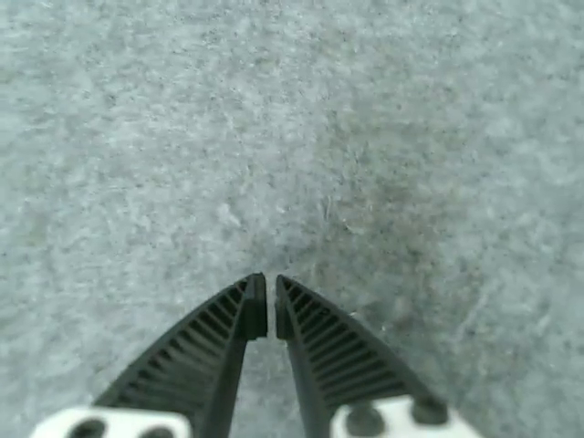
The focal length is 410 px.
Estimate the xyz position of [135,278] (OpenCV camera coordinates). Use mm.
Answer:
(-63, 24, 167)

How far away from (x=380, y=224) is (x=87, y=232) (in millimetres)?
123

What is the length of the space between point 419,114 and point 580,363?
11.9 centimetres

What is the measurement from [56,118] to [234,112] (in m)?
0.081

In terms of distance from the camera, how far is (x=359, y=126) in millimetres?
185

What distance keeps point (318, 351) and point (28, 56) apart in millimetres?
198

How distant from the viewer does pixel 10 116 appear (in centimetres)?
18.8

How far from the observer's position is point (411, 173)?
17.8cm

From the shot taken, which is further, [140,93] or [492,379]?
[140,93]

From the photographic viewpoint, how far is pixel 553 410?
151mm

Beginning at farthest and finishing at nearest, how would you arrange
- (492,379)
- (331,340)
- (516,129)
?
(516,129) > (492,379) > (331,340)

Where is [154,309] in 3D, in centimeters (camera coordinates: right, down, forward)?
(-5.4, 3.6, 16.3)

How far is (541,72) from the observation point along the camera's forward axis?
7.56 inches

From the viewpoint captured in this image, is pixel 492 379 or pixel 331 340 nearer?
pixel 331 340

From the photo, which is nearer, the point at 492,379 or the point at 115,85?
the point at 492,379

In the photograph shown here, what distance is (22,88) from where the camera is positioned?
192 mm

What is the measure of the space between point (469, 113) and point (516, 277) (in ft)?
0.245

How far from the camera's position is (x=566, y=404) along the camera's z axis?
0.151 metres

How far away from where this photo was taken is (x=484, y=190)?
6.91 inches

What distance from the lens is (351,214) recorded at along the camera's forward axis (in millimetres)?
173

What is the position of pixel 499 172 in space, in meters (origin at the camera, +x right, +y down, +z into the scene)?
(0.090, -0.021, 0.178)

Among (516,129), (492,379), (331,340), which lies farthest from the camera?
(516,129)

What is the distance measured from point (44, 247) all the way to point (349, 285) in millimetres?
126
